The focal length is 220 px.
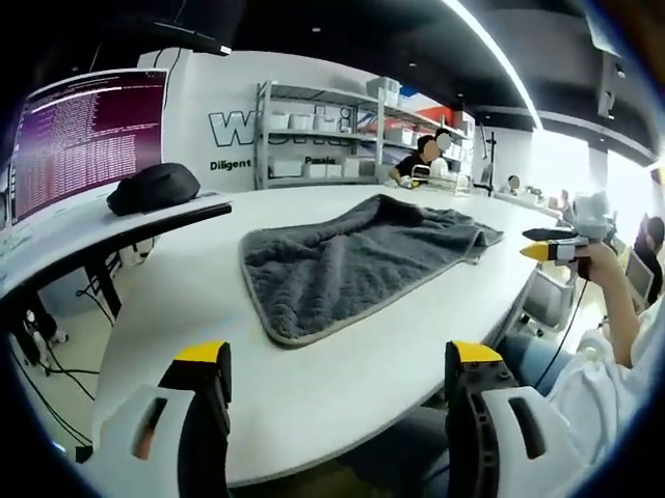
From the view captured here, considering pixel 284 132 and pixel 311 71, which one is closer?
pixel 284 132

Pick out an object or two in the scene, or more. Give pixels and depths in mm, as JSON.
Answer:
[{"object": "white table", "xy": [344, 374], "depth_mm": 155}, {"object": "white bench", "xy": [187, 310], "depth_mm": 206}]

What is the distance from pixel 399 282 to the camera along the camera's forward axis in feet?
0.910

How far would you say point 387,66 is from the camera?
2.664m

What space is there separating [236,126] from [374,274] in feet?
9.345

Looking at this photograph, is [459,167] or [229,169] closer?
[229,169]

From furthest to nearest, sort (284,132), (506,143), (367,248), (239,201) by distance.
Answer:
(506,143)
(284,132)
(239,201)
(367,248)

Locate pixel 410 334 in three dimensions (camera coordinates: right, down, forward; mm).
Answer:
(73, 85, 197)

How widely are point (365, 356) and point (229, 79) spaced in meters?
3.184

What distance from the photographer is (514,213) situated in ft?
3.273

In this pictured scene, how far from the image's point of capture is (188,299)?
0.225 meters

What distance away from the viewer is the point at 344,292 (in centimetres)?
25.4

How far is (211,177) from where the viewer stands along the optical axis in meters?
2.334

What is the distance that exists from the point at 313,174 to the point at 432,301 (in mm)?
2657

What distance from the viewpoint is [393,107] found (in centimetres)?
267.5

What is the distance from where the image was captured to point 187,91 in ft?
5.532

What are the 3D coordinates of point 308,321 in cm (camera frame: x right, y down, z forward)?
(-2.8, 7.0, 20.4)

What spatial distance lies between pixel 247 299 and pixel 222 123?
2826 mm
